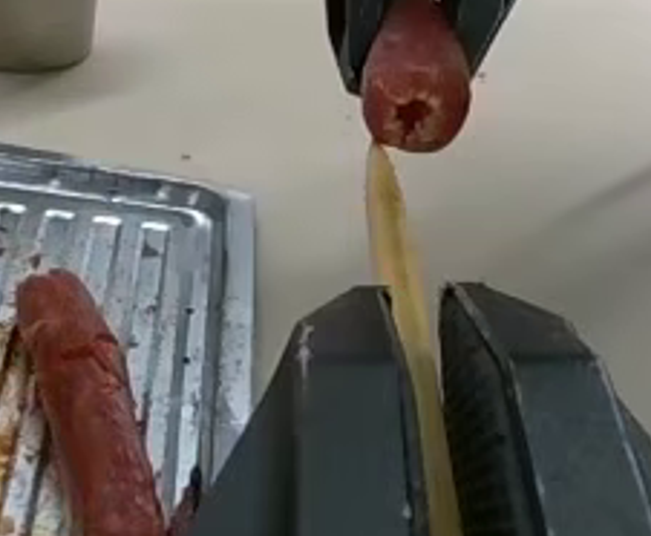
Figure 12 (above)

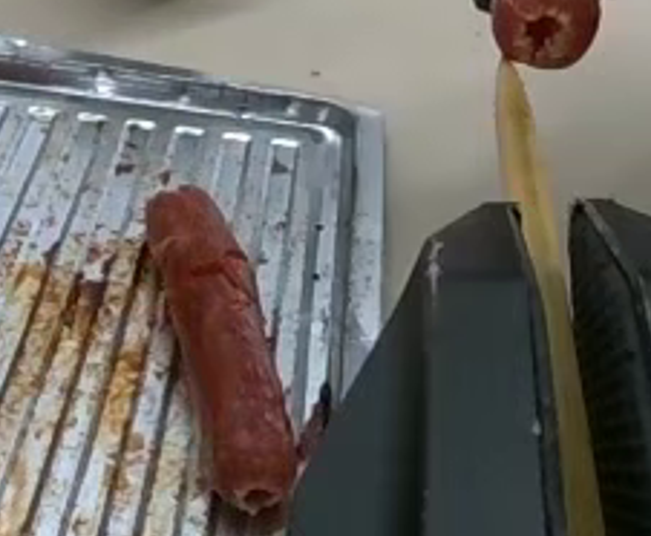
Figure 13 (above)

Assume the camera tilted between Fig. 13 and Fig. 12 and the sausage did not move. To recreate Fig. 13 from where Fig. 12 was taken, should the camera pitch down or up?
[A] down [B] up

[A]

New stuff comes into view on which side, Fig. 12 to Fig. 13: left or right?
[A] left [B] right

[A]

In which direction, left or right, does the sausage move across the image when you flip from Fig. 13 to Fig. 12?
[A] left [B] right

[A]

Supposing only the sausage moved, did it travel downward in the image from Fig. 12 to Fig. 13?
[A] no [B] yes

[A]

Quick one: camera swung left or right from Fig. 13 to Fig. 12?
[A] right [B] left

[A]

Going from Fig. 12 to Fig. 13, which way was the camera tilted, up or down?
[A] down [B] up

[A]

